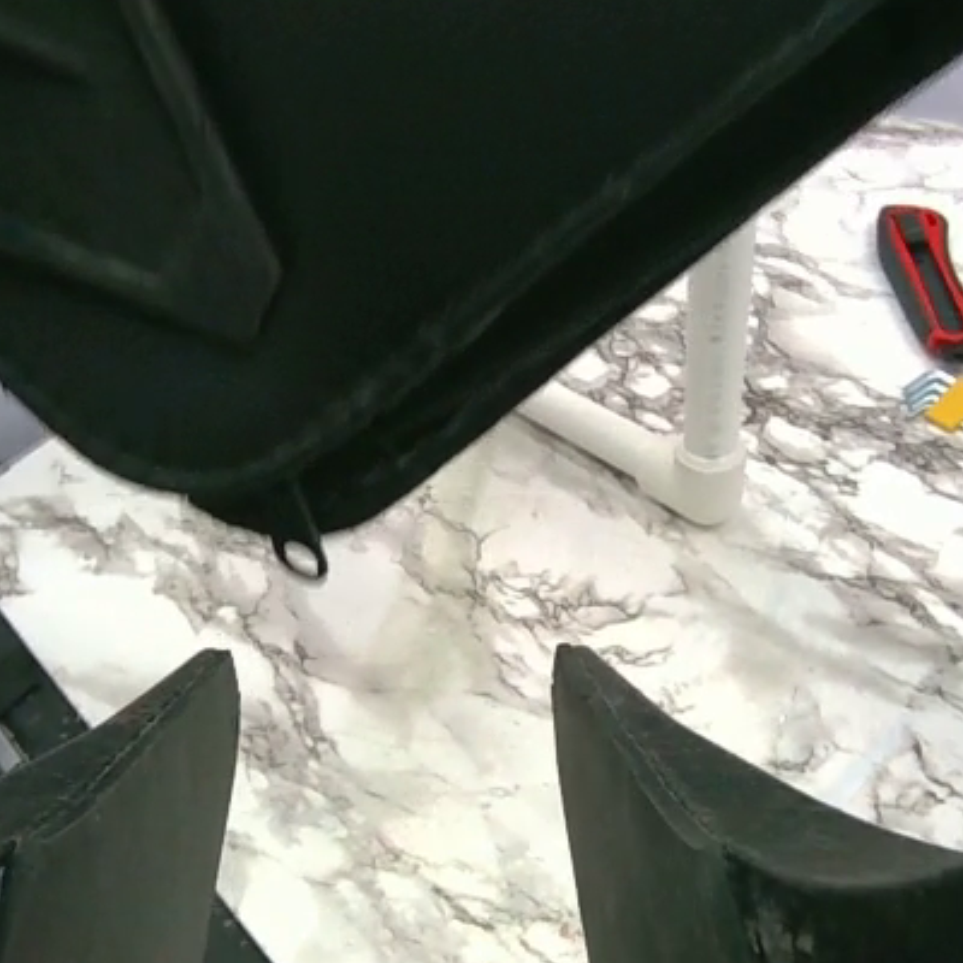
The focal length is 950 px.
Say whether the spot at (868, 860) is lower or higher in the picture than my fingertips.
lower
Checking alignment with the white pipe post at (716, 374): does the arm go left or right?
right
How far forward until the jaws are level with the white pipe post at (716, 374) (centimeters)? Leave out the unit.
23.4
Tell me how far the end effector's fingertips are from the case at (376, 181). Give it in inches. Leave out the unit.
2.8
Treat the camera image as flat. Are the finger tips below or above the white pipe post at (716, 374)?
below
